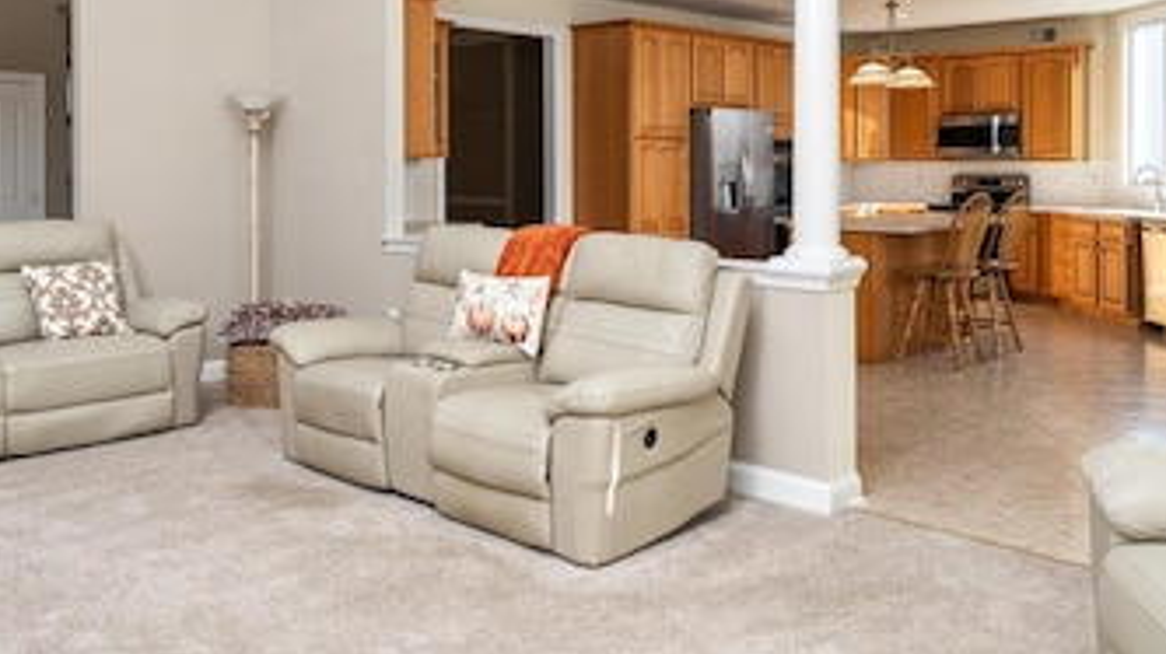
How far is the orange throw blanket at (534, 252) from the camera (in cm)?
453.9
